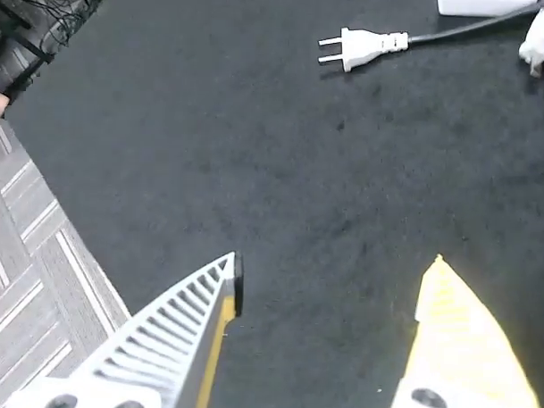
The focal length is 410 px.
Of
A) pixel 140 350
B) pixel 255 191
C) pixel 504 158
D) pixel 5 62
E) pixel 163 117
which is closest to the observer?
pixel 140 350

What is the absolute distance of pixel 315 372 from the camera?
0.211 m

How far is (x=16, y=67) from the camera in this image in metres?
1.608

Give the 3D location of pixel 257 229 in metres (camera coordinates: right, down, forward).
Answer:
(-0.008, 0.015, 0.240)

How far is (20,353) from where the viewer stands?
3.911 feet

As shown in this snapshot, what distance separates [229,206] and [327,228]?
0.207 feet

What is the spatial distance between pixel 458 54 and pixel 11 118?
13.51 inches

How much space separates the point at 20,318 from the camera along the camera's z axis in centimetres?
122.2

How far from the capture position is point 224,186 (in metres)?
0.254

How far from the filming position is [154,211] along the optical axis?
0.877 ft

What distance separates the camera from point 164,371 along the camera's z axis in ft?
0.270

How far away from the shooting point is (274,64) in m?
0.263

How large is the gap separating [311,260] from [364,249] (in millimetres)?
29

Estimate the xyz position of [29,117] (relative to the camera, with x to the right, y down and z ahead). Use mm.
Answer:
(-202, -72, 332)

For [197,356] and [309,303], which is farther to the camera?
[309,303]

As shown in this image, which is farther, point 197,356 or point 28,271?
point 28,271

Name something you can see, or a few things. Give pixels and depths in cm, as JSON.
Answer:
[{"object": "white two-prong plug", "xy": [363, 47], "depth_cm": 24.0}]
